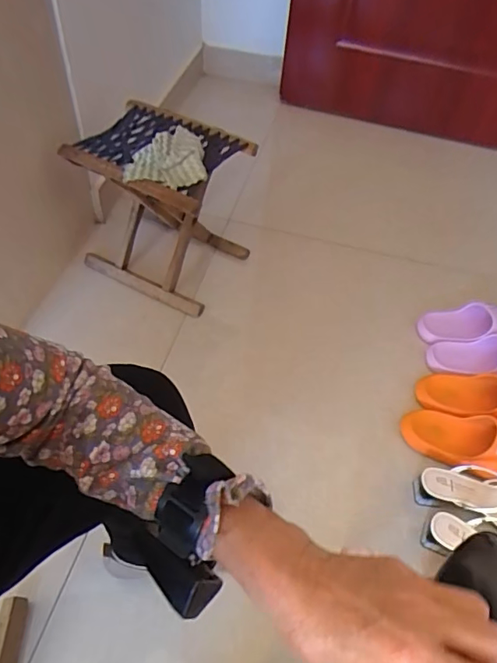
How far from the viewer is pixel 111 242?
1.346 m

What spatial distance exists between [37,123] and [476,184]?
1.207 metres

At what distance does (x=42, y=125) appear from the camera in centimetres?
101.3

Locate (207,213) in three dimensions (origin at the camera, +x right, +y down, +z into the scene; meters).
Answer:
(-0.106, -0.304, 1.298)

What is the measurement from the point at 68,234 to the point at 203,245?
35.4cm

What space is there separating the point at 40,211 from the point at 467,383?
3.363 feet

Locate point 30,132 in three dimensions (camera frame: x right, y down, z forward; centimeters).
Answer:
(-44.0, -40.3, 101.0)

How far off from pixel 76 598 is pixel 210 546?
590 millimetres

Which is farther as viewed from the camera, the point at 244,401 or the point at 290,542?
the point at 244,401

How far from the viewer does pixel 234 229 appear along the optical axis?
1.374 metres

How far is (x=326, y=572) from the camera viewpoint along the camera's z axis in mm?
288

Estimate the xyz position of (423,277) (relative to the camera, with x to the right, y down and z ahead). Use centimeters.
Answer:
(45.2, -13.9, 130.8)

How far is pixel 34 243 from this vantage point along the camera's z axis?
121.9cm

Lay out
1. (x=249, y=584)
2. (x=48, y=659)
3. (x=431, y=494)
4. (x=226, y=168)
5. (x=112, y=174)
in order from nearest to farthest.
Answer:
(x=249, y=584) → (x=48, y=659) → (x=431, y=494) → (x=112, y=174) → (x=226, y=168)

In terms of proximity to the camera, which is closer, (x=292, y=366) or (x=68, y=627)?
(x=68, y=627)

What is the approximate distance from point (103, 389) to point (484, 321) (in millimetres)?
982

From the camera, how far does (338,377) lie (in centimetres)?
107.0

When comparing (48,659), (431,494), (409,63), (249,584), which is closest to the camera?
(249,584)

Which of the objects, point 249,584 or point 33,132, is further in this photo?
point 33,132

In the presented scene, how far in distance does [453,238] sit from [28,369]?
50.65 inches

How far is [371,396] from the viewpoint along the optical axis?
1.029m

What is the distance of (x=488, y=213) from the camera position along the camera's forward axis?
1.418 m

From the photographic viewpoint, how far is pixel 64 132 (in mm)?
1050
